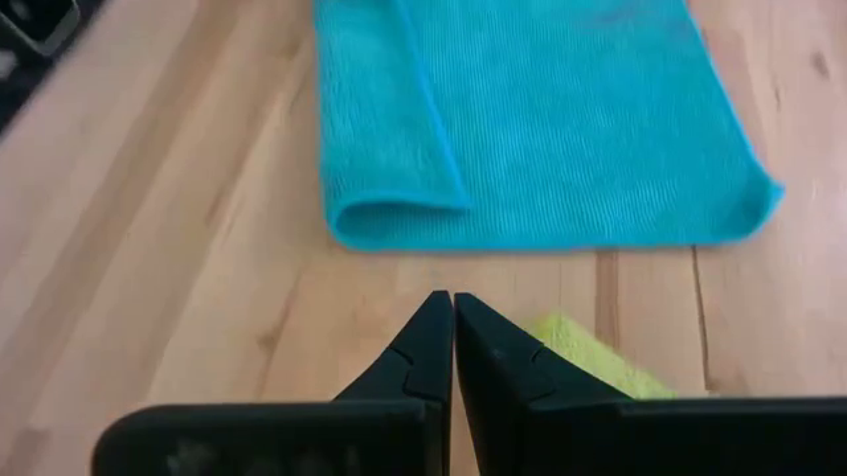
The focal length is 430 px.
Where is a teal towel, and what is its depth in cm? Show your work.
Pixel: (531, 130)
Endpoints: (320, 125), (737, 125)
Size in pixels = 737 - 320 = 417 px
Real size ≈ 21.4 cm
Depth = focal length × real size / size in pixels = 430 × 21.4 / 417 = 22.1 cm
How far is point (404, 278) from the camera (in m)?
0.191
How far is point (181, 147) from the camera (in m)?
0.226
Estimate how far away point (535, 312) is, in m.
0.182
